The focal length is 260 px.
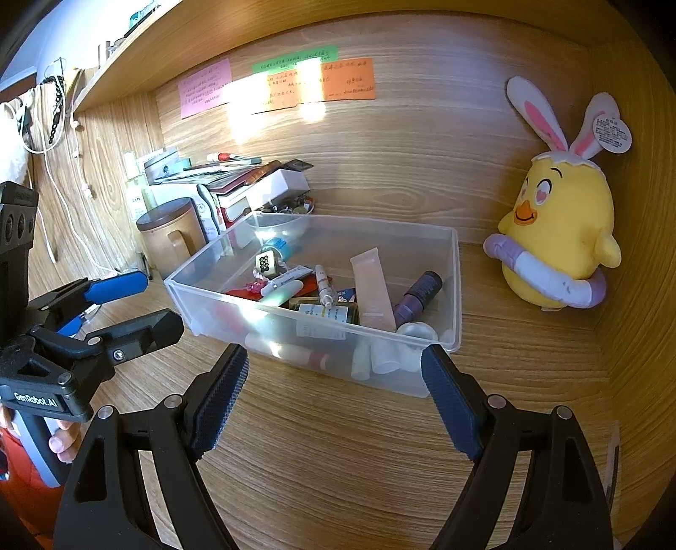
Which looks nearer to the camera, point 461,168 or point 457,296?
point 457,296

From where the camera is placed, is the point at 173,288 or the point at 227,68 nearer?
the point at 173,288

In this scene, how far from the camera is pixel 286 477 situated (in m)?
0.143

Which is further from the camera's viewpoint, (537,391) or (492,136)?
(492,136)

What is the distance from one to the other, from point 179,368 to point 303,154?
1.133 ft

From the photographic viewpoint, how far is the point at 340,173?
37.6 cm

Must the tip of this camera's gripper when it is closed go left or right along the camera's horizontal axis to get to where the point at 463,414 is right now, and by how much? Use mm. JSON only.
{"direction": "right", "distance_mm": 40}

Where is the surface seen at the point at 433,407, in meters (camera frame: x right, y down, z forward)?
(0.078, 0.100, 0.177)

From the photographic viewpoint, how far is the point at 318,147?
361mm

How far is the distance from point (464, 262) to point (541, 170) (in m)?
0.169

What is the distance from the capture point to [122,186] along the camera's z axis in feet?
1.218

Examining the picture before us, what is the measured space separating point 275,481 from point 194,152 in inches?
22.02

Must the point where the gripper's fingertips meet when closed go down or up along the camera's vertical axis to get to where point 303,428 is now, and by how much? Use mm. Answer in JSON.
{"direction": "down", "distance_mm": 77}

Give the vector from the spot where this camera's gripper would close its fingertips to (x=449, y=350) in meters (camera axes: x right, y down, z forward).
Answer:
(0.066, 0.005, 0.008)

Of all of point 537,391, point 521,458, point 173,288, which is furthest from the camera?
point 173,288

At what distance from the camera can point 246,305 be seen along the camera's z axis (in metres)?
0.185

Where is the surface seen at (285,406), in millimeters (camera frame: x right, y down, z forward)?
(-39, 103, 192)

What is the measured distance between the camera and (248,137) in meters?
0.385

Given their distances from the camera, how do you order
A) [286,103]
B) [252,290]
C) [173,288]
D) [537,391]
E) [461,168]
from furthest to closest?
[286,103], [461,168], [252,290], [173,288], [537,391]

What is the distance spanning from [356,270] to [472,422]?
222 mm

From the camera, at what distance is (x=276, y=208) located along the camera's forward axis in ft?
1.217

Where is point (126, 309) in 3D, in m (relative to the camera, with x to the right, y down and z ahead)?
(-0.327, 0.045, 0.313)

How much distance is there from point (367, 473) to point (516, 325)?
20.9 centimetres

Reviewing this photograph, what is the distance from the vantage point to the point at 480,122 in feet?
0.837

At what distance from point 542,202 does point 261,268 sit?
32.6 centimetres

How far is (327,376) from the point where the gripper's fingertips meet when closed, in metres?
0.097

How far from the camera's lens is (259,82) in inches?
12.44
